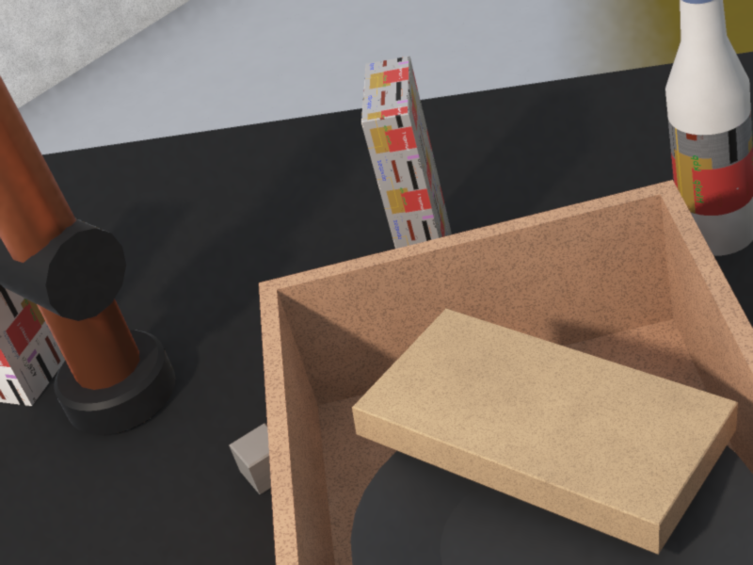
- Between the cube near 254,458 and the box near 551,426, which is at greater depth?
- The cube
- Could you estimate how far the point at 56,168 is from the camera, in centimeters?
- 133.7 cm
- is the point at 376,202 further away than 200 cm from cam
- No
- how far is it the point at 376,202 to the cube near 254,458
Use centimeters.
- 33.7 cm
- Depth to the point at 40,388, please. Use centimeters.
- 105.4 cm
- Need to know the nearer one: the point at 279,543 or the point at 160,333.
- The point at 279,543
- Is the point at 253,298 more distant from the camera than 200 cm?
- No
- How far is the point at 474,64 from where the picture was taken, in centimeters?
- 295.1 cm
